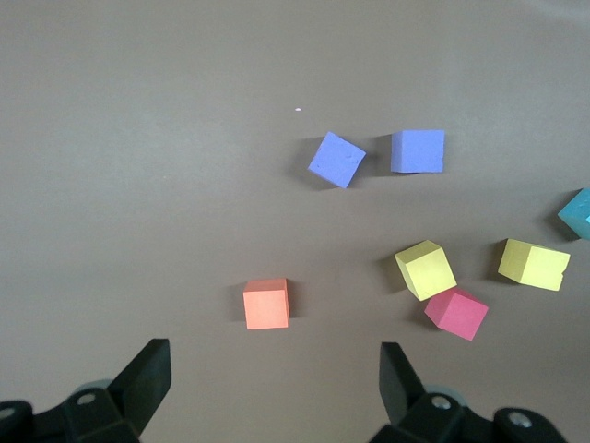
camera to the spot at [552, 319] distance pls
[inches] 23.7 in.
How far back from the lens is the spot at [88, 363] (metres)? 0.611 m.
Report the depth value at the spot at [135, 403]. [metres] 0.120 m.
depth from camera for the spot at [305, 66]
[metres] 0.541 m.
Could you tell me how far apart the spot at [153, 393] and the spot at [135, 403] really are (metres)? 0.016 m.
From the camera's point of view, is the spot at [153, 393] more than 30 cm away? Nope.
